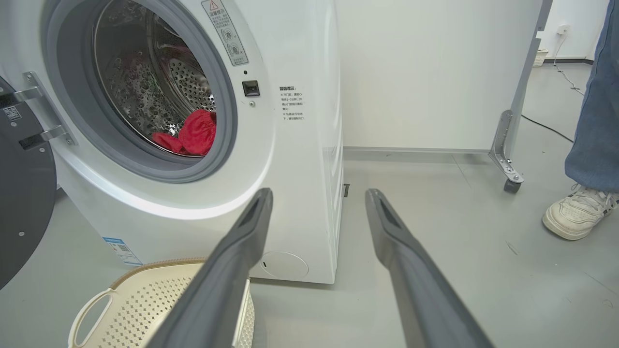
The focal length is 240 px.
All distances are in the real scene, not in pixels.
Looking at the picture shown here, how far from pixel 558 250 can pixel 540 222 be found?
0.342 feet

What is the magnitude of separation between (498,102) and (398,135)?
0.326 meters

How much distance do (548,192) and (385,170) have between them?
0.524 metres

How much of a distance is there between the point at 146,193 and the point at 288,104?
369 millimetres

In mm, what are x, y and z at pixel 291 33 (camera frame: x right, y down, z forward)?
(-19, -153, 259)

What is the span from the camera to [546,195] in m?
0.731

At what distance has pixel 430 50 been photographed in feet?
2.352

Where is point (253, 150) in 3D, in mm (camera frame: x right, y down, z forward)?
(-86, -35, 373)

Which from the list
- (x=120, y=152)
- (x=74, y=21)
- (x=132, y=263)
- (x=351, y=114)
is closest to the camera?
(x=74, y=21)

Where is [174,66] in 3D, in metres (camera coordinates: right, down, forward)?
(-0.382, -0.301, 0.667)

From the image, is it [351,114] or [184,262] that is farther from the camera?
[351,114]

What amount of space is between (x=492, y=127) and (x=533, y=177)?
237mm

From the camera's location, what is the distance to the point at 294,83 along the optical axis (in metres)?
0.289

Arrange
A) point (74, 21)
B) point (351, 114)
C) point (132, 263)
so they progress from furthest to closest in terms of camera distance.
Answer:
1. point (351, 114)
2. point (132, 263)
3. point (74, 21)

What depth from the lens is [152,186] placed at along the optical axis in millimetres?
461

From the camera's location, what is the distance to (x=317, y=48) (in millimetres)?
277

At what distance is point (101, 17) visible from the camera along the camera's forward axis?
0.374 meters

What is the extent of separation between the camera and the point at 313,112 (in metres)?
0.306

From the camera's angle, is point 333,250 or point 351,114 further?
point 351,114

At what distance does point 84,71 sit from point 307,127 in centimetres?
41.2

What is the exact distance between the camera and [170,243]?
528 millimetres

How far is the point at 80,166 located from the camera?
0.448 m

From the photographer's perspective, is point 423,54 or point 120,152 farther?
point 423,54
